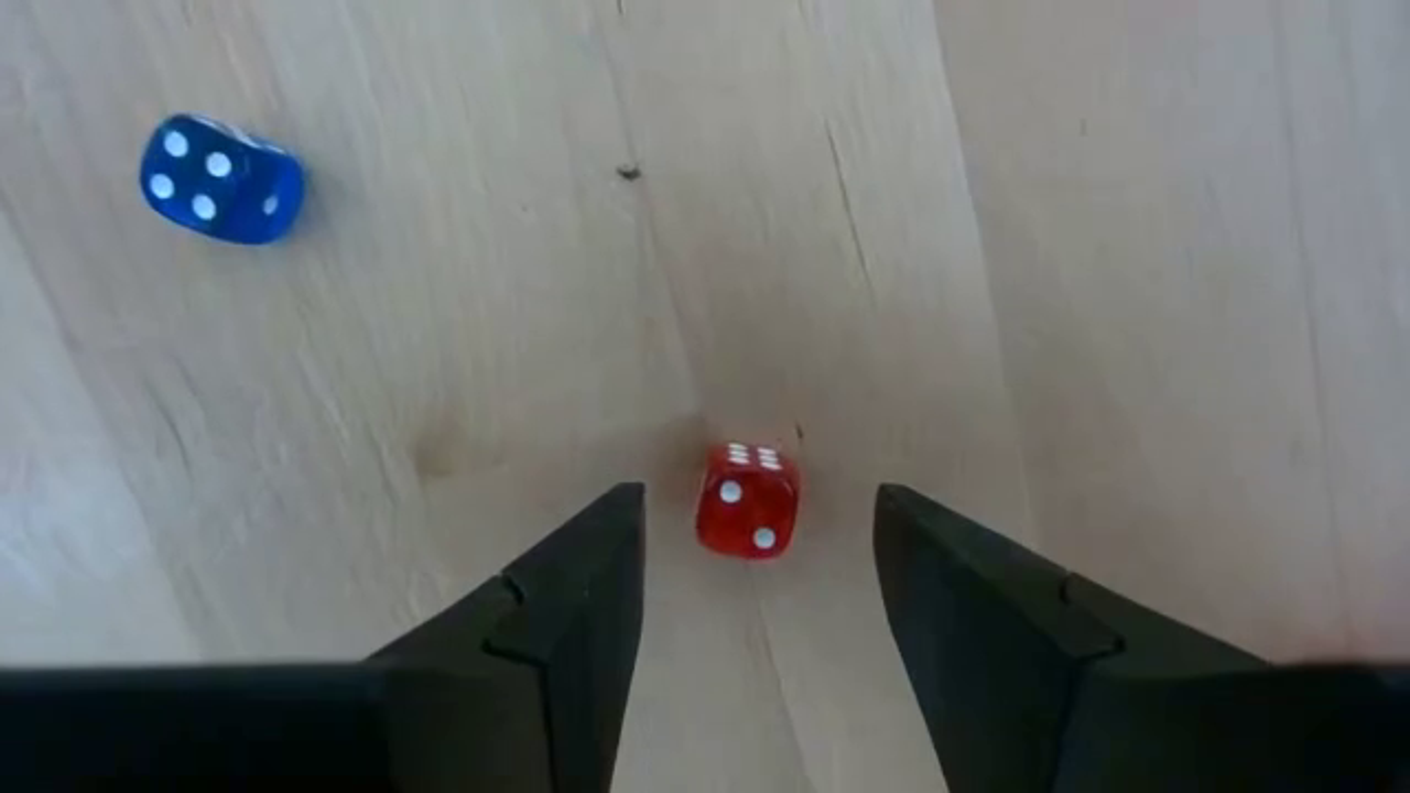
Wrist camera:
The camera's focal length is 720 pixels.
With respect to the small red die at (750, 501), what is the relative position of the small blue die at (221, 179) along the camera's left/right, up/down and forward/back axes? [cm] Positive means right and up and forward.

(-7.1, 4.4, -0.9)

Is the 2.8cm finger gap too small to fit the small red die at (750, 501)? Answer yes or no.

no

